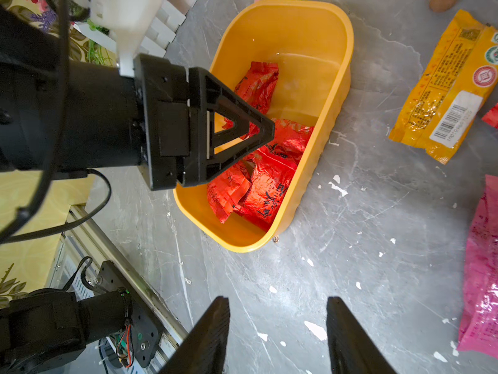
Aligning the fingers with the red bag located at (256,86), as seen in the wrist camera, takes a vertical move of 77 mm up.
The off-center distance of the red bag located at (256,86) from the gripper centerline is 24 mm left.
For the fingertips to be even with the red bag located at (256,86), the arm must advance 219 mm.
